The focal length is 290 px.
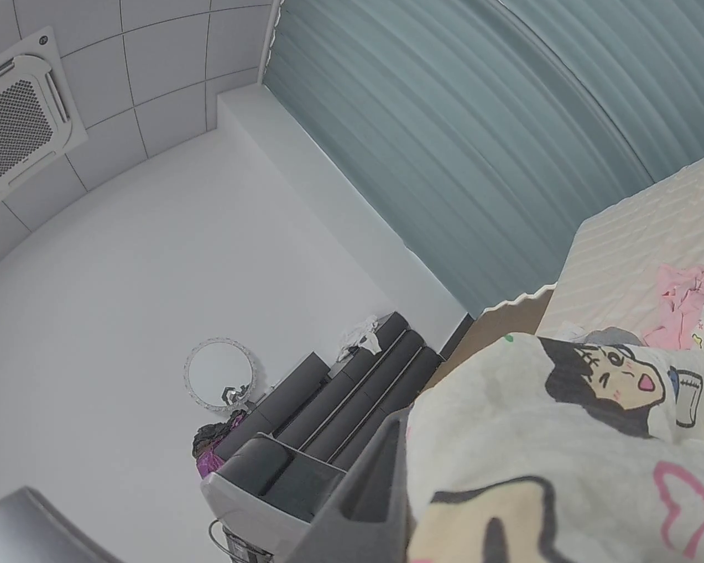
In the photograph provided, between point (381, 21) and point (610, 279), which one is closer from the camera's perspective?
point (610, 279)

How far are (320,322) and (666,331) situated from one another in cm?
209.9

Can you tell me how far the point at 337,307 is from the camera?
7.548 feet

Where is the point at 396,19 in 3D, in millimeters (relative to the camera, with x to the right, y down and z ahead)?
(170, -1451, 1216)

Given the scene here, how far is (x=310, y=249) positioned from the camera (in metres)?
2.41

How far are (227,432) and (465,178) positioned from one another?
7.028 feet

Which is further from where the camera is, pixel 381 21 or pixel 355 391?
pixel 355 391

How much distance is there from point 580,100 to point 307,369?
2081mm

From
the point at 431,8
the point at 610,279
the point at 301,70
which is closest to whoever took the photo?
the point at 610,279

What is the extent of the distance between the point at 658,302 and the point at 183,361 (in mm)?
2401

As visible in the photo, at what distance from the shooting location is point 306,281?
2.31 meters

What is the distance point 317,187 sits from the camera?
7.205 feet

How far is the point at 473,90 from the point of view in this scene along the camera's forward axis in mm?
1207

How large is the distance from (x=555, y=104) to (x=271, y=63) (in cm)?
232.9

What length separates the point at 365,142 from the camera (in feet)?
6.42

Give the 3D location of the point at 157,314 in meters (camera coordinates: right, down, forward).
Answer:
(-1.409, 0.249, 1.937)

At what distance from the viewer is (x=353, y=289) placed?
235.4 cm

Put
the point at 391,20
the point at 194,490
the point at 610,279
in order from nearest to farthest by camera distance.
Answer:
the point at 610,279
the point at 391,20
the point at 194,490

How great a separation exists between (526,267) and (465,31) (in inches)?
57.08

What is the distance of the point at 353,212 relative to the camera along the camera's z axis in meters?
2.23

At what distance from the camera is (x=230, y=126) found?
2.30 m

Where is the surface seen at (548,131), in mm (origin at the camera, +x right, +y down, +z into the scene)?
(921, -729, 1056)
